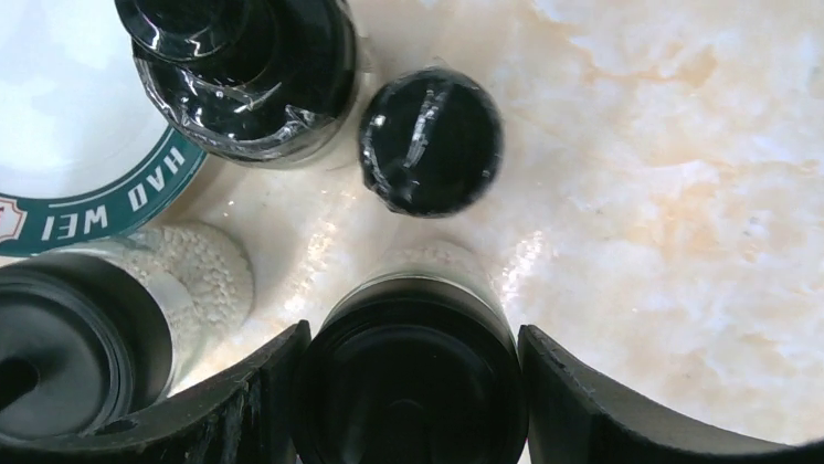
If you stuck a marker halfway between the salt jar near (80,343) and the black-lidded jar near (412,386), which side of the marker would the black-lidded jar near (412,386) be on, right or left? Answer: right
Suppose something hits the dark bottle near (246,66) on the side next to the black-lidded jar near (412,386). Does the dark bottle near (246,66) move right or left in the image? Answer: left
Suppose a bug flipped the camera feed horizontally. Would the salt jar near (80,343) then show up to the right or left of the small black-capped jar near (433,138)? Answer: right
With y measured upward from the image's bottom edge, which of the dark bottle near (246,66) or the salt jar near (80,343) comes first when sorting by y descending? Answer: the dark bottle
Trimming the image upward from its lower edge, which of the black-lidded jar near (412,386) or the small black-capped jar near (433,138) is the last to be trimmed off? Answer: the small black-capped jar
Asked which side of the small black-capped jar near (433,138) the dark bottle near (246,66) is on, which answer would be a lie, right or left? Answer: right
